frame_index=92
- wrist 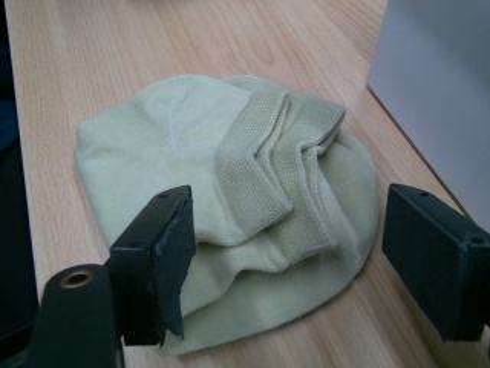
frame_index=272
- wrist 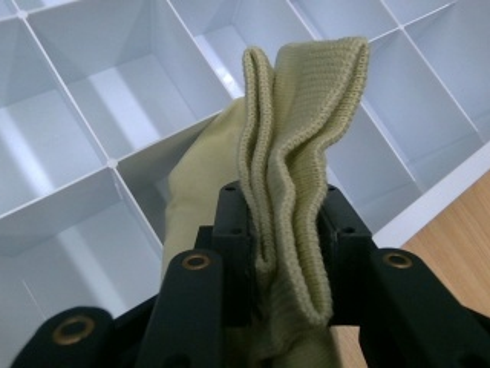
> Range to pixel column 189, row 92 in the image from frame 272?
Around 0.189 meters.
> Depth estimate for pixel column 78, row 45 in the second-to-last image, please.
Around 0.192 meters.
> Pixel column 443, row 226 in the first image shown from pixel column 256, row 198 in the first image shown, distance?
Around 0.063 meters.
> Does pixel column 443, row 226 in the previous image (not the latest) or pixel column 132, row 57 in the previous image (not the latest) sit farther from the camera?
Pixel column 132, row 57 in the previous image (not the latest).
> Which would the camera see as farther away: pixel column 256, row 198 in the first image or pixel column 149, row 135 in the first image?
Pixel column 149, row 135 in the first image.
